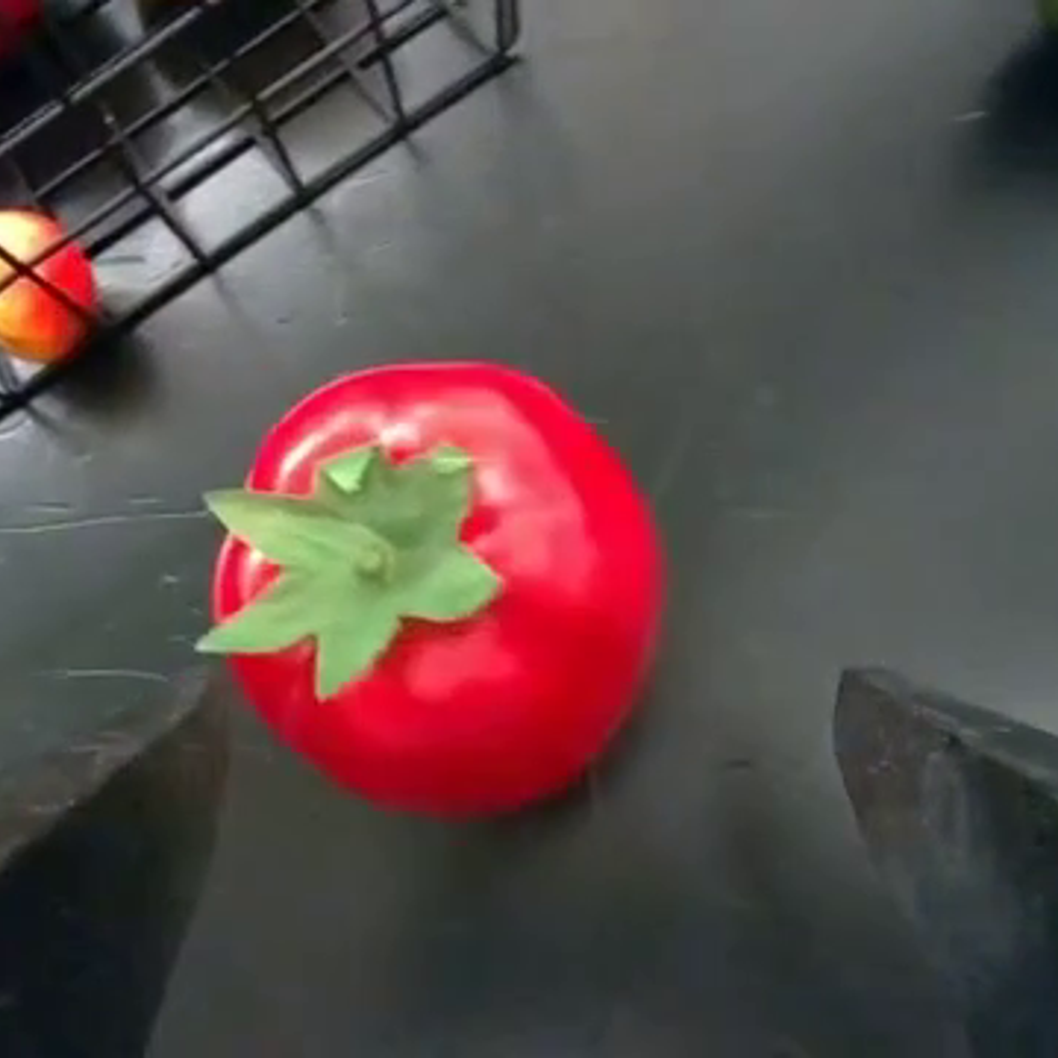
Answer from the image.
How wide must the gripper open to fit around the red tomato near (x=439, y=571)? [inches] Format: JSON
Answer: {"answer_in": 3}
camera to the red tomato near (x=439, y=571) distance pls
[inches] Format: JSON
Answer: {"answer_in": 5}
